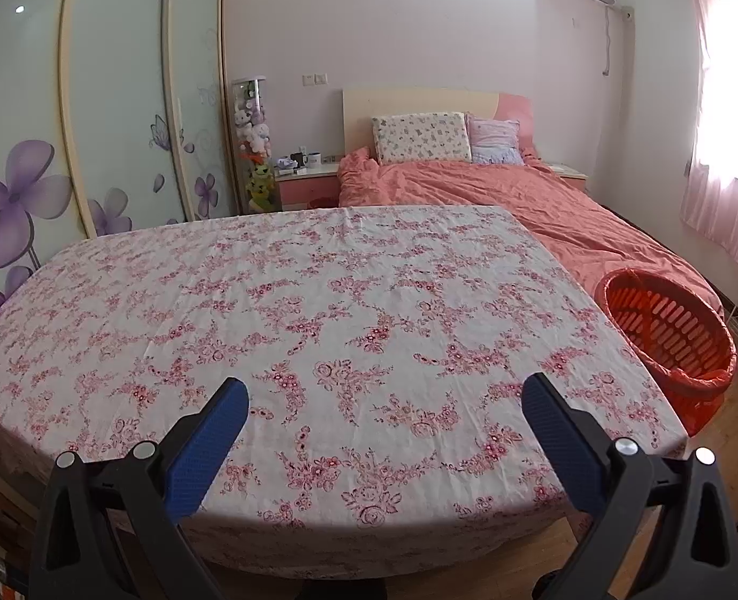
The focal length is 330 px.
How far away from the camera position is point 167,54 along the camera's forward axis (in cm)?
108.2

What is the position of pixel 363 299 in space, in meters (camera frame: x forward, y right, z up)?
(0.392, -0.007, 0.001)

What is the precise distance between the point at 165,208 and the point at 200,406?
1533 millimetres

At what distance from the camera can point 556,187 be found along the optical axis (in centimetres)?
168.9

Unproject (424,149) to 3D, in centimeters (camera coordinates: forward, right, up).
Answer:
(203.1, 36.8, 100.8)

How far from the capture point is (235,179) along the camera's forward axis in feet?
7.463

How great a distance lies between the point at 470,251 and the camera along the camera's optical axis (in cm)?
48.6

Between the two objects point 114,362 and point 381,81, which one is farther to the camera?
point 381,81

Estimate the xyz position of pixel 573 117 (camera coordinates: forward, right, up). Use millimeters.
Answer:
(2199, 1808, 1616)

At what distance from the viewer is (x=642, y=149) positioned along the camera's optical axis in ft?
6.476

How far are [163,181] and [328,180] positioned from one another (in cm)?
105.3

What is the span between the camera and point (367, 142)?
7.072 ft

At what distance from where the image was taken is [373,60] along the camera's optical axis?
1.920 meters

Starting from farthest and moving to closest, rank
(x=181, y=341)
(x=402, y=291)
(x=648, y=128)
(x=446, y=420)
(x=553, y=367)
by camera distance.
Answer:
(x=648, y=128) → (x=402, y=291) → (x=181, y=341) → (x=553, y=367) → (x=446, y=420)

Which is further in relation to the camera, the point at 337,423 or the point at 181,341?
the point at 181,341

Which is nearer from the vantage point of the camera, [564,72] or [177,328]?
[177,328]

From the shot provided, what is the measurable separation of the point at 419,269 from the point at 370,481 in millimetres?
297

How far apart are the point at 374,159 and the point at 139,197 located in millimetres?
1529

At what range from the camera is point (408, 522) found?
184mm

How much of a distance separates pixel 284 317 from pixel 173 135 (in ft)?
5.269

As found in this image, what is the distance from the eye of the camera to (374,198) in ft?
4.852

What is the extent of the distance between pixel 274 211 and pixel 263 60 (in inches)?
46.11

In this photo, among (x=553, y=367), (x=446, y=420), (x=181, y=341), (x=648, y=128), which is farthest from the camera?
(x=648, y=128)
